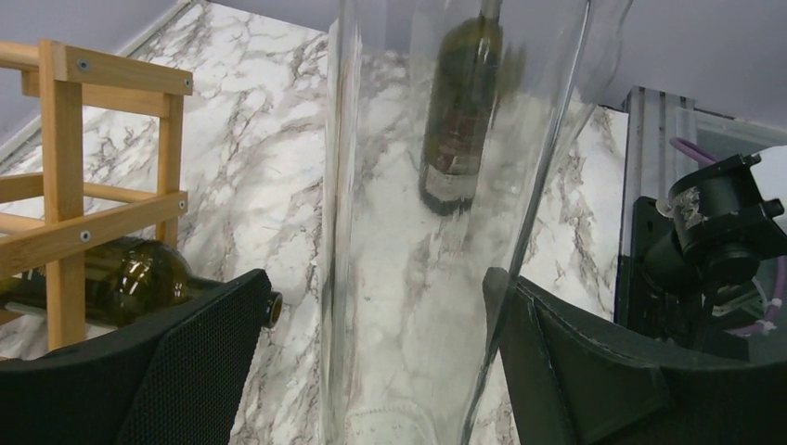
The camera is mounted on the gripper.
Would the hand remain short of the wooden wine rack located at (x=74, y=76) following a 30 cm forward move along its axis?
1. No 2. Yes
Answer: 1. No
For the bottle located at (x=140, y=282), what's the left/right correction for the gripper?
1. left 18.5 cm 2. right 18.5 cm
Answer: 1. left 18.5 cm
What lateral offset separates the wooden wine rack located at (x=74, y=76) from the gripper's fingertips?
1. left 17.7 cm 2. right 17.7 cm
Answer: 1. left 17.7 cm
